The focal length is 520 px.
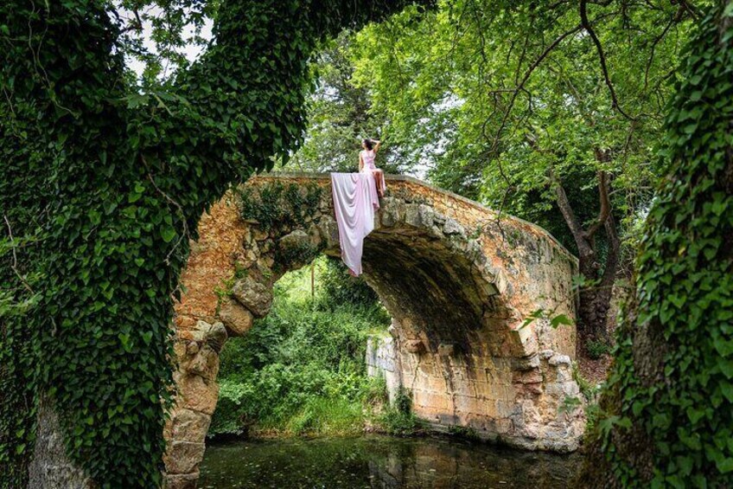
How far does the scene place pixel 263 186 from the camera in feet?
20.6

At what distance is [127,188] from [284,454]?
671 centimetres

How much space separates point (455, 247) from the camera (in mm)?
8156

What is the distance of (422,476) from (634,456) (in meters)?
6.53

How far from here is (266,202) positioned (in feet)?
20.4

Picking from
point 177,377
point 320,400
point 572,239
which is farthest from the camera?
point 572,239

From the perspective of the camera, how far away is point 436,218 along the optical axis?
7824mm

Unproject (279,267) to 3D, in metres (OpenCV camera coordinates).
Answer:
(-1.07, 0.28, 6.34)

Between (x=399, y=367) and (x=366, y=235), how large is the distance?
511cm

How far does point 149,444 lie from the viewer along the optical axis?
3.55 m

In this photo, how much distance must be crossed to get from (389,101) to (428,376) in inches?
251

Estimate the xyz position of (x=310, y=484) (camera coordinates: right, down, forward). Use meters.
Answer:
(-0.77, 3.31, 7.11)

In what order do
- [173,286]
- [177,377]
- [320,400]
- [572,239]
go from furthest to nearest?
1. [572,239]
2. [320,400]
3. [177,377]
4. [173,286]

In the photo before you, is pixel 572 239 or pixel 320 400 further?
pixel 572 239

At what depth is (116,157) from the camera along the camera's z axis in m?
3.37

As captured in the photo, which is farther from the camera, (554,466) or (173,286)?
(554,466)

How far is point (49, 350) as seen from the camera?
11.2 feet

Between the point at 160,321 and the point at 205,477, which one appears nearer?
the point at 160,321

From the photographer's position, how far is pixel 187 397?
542 centimetres

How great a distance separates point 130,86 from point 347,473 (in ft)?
20.7

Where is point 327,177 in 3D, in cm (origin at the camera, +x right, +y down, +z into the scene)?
(-52, -88, 680)

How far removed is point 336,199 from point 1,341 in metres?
3.95

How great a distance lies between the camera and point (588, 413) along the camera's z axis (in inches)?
97.4
